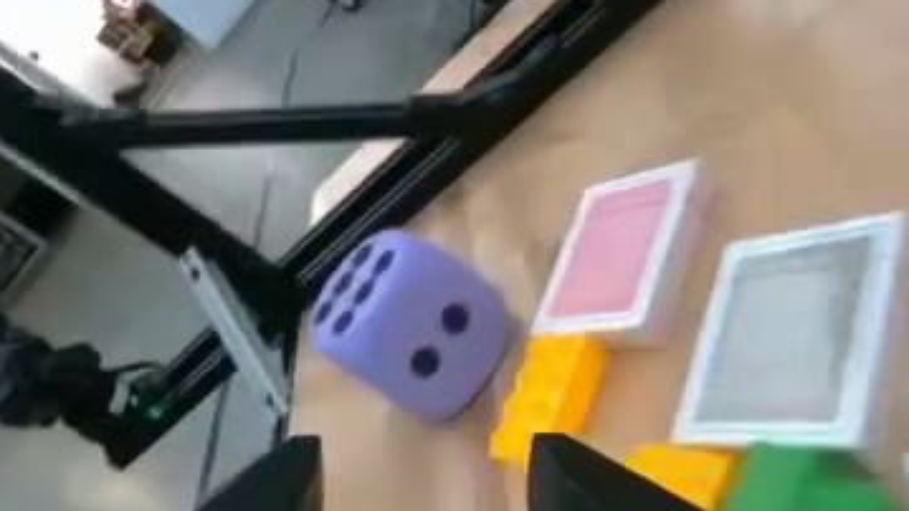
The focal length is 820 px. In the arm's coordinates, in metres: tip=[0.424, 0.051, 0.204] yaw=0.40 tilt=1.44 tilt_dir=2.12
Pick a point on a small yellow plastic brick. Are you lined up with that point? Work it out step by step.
Small yellow plastic brick: at (563, 360)
Where the gripper would land if it went straight down: below the picture
Gap right in the picture ≈ -0.043 m
Gap up in the picture ≈ 0.224 m
Picture right, in the arm's axes = (cos(yaw), sin(yaw)) = (cos(0.40), sin(0.40)) = (0.921, 0.389)
Picture up, in the arm's axes = (-sin(yaw), cos(yaw)) = (-0.389, 0.921)
Move = gap right × picture right + gap up × picture up = -0.043 × (0.921, 0.389) + 0.224 × (-0.389, 0.921) = (-0.127, 0.190) m
Target = tip + move = (0.424, 0.051) + (-0.127, 0.190) = (0.297, 0.241) m
Length of the move = √((-0.127)² + 0.190²) = 0.229 m
Lined up (within 0.02 m)? 0.229 ≥ 0.02, so no
